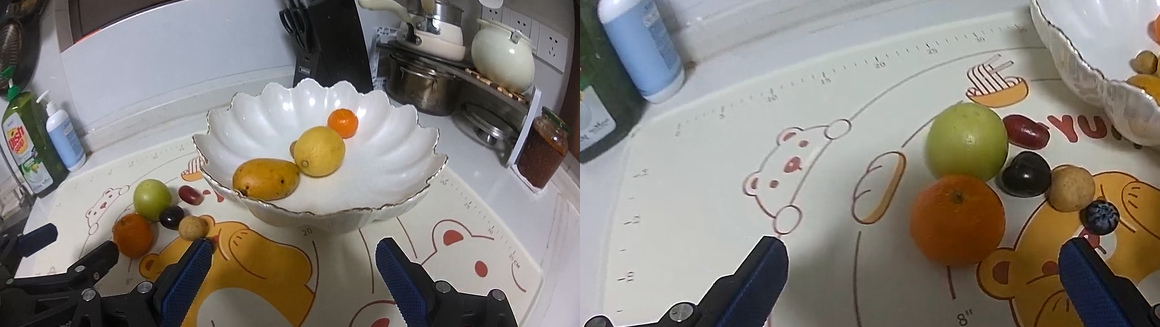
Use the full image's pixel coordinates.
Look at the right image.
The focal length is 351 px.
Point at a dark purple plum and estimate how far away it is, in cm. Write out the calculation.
Location: (1026, 175)
Edges: (1018, 197), (1035, 153)
Span in pixels = √((1035 - 1018)² + (197 - 153)²) = 47 px
Real span ≈ 2.7 cm
Depth = focal length · real span / span in pixels = 351 · 2.7 / 47 = 20.2 cm
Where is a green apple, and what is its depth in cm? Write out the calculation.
Location: (966, 141)
Edges: (925, 138), (1008, 144)
Span in pixels = √((1008 - 925)² + (144 - 138)²) = 83 px
Real span ≈ 4.7 cm
Depth = focal length · real span / span in pixels = 351 · 4.7 / 83 = 19.9 cm
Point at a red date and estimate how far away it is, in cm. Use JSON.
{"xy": [1026, 130], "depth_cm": 21.8}
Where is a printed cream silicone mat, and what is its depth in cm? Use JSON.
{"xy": [710, 187], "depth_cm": 21.9}
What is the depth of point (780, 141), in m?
0.246
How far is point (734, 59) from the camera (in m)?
0.333
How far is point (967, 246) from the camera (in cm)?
15.2
